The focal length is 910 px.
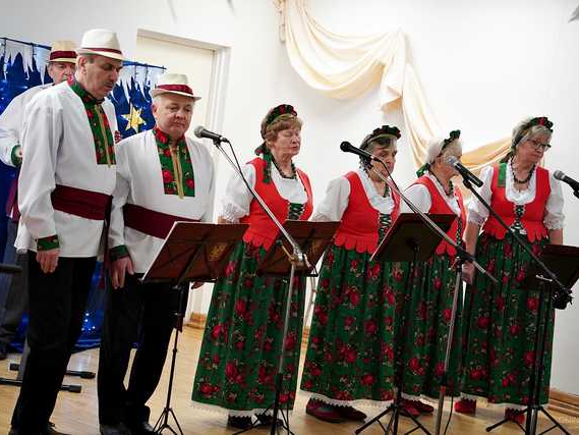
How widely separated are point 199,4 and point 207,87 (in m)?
0.75

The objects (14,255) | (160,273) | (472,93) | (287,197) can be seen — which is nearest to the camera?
(160,273)

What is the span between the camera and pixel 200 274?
391 centimetres

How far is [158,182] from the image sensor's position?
159 inches

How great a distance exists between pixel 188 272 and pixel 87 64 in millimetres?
951

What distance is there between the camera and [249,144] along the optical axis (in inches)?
329

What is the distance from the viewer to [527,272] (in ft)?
16.0

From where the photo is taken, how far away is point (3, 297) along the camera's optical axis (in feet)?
20.1

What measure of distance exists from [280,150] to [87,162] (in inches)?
56.4

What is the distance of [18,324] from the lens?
6.02 meters

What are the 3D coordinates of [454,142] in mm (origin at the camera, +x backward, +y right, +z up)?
(-5587, 1011, 462)

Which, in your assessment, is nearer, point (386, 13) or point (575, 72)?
point (575, 72)

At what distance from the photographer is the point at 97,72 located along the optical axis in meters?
3.74

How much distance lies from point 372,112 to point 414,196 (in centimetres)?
251

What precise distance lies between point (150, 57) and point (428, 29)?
238cm

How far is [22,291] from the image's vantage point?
19.7 ft

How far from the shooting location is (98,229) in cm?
377

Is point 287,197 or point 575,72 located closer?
point 287,197

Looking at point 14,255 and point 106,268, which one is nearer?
point 106,268

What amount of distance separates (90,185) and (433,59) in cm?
447

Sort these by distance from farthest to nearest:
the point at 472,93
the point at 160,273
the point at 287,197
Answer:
the point at 472,93, the point at 287,197, the point at 160,273

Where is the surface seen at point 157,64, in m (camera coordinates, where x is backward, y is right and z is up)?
(-7.85, -1.14, 1.31)

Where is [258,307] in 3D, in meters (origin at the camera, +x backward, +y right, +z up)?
(-4.78, -0.16, -0.47)
